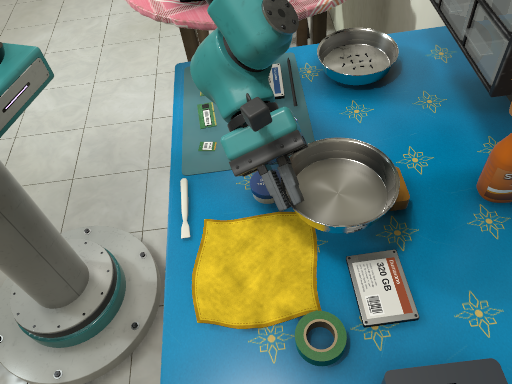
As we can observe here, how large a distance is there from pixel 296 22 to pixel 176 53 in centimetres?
191.6

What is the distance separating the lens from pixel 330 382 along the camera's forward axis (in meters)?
0.527

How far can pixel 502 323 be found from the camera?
54.8 centimetres

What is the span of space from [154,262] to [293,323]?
3.258 feet

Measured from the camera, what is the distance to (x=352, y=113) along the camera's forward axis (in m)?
0.801

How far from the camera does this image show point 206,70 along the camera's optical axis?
1.808ft

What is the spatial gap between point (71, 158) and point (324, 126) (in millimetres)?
1429

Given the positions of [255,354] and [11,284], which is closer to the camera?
[255,354]

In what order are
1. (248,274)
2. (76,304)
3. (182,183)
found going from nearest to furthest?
(248,274)
(182,183)
(76,304)

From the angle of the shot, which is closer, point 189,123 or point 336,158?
point 336,158

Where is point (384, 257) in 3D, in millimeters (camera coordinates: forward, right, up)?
(612, 175, -89)

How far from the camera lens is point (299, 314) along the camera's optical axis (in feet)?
1.897

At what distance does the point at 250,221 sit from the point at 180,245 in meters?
0.110

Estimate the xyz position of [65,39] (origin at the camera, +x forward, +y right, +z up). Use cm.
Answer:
(248.4, -105.4, 84.4)

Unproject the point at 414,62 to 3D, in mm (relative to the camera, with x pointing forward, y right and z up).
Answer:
(870, 307, 251)

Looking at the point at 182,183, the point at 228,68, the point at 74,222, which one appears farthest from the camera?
the point at 74,222

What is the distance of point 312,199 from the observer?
597mm

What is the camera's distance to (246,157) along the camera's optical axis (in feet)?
1.811

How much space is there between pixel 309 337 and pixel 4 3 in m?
3.110

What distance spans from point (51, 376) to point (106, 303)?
24.8cm

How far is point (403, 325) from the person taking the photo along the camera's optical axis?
1.834 feet

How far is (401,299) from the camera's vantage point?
57.3cm

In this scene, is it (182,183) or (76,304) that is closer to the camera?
(182,183)
